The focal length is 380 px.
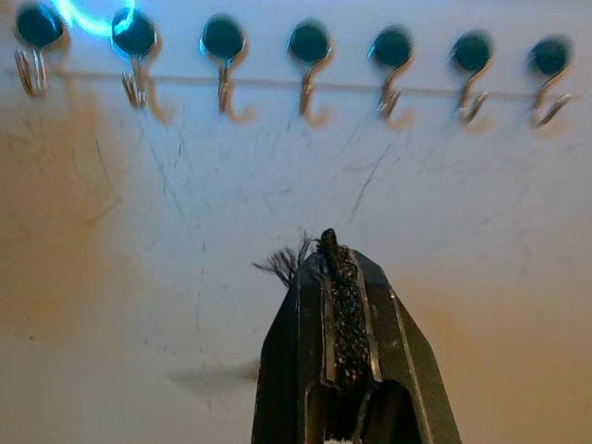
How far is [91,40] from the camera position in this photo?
0.632ft

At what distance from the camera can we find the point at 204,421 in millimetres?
236

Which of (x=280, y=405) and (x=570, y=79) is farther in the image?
(x=570, y=79)

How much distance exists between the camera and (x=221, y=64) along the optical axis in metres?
0.198

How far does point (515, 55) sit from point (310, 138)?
121mm

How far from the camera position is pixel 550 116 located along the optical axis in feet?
0.694

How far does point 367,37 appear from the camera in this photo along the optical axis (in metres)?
0.199

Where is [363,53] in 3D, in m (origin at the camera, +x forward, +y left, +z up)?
(0.200, -0.036, 0.089)

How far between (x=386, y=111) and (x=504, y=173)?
0.264ft

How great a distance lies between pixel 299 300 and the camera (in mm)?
85

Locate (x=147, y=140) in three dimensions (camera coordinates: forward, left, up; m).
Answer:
(0.204, 0.082, 0.043)

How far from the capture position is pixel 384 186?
0.711 feet

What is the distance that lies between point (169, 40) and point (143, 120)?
4.4 centimetres

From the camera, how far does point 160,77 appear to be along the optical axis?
0.651 feet

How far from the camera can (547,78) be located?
20.8cm

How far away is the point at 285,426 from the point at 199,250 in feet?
0.537

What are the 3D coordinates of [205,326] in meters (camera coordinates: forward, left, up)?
(0.224, 0.055, -0.065)

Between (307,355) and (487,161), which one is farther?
(487,161)

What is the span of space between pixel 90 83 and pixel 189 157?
0.207 ft

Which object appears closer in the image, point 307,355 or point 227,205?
point 307,355

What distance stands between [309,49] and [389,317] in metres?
0.163
